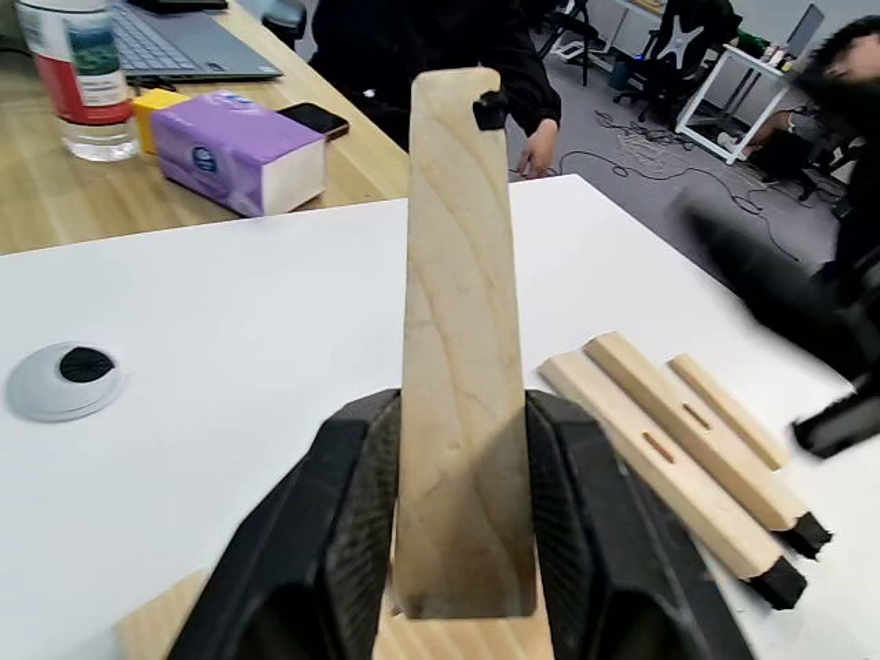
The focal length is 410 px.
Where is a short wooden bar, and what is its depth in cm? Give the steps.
Position in the image: (462, 345)
Opposite edges: (463, 70), (463, 618)
Size in pixels = 618 - 70 = 548 px
True size ≈ 13.9 cm
Depth = focal length · true size / size in pixels = 410 · 13.9 / 548 = 10.4 cm
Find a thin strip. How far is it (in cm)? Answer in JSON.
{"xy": [722, 406], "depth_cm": 40.0}
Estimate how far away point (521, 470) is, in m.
0.086
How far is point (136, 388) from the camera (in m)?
0.265
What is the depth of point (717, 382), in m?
0.421
